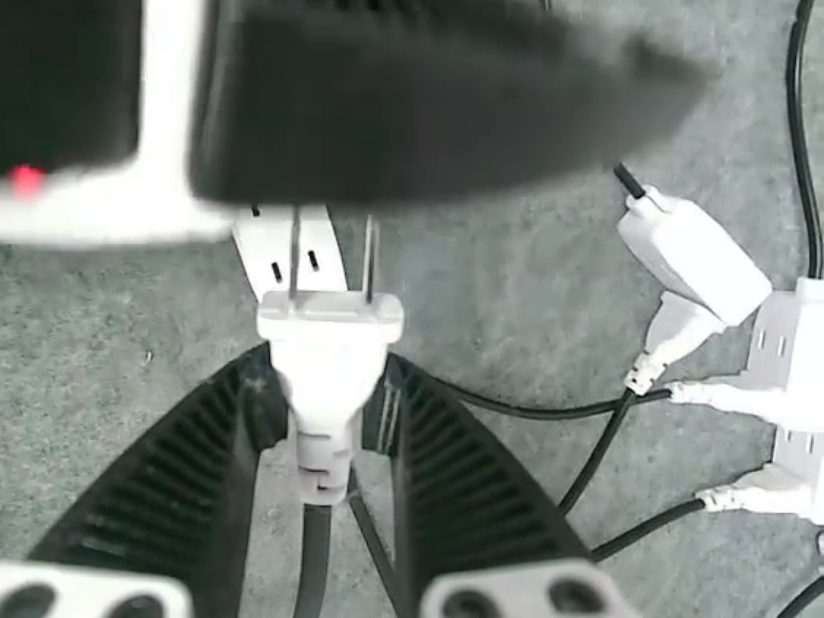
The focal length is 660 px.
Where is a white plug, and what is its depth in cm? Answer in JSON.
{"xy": [329, 339], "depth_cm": 11.9}
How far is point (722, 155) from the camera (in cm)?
24.9
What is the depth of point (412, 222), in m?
0.230
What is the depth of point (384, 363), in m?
0.127
